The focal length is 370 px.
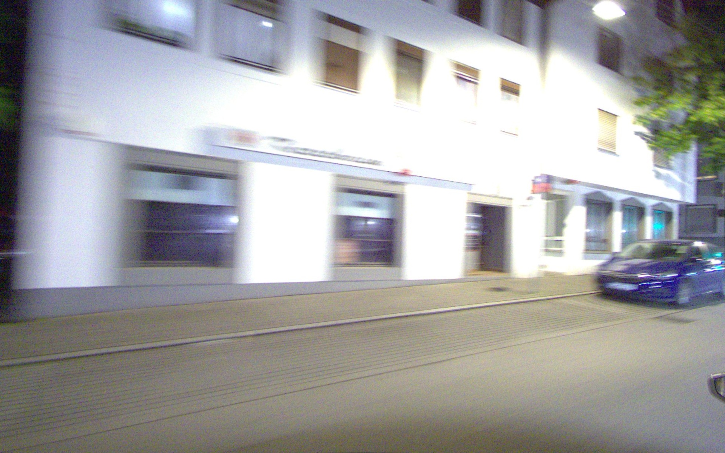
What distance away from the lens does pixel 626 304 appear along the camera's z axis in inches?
316

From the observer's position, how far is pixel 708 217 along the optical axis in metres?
23.2

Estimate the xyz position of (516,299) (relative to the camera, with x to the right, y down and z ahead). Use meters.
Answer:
(3.40, 1.51, 8.34)

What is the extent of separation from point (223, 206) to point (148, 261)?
1.66m

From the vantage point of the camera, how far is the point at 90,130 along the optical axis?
6209mm

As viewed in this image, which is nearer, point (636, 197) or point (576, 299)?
point (576, 299)

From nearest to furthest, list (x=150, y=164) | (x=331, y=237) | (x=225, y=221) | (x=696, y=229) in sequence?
(x=150, y=164) → (x=225, y=221) → (x=331, y=237) → (x=696, y=229)

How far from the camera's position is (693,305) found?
316 inches

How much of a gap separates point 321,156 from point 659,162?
49.3 ft

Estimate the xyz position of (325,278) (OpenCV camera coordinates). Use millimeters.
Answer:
(-888, 1051, 8333)

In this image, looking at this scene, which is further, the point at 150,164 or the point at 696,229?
the point at 696,229

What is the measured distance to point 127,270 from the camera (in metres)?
6.47

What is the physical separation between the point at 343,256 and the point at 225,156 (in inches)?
134

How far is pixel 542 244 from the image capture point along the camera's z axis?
47.0 ft

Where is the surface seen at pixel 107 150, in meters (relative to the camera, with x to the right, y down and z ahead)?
(-4.39, -1.29, 6.33)

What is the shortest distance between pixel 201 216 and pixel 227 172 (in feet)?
3.24

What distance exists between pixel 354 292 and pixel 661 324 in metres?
5.66

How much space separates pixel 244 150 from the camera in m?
7.48

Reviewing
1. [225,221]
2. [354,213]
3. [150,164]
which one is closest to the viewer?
[150,164]

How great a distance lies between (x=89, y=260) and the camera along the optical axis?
20.4ft

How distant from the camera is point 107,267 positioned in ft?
20.8

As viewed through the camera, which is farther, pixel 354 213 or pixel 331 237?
pixel 354 213

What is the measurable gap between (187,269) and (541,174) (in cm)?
1002
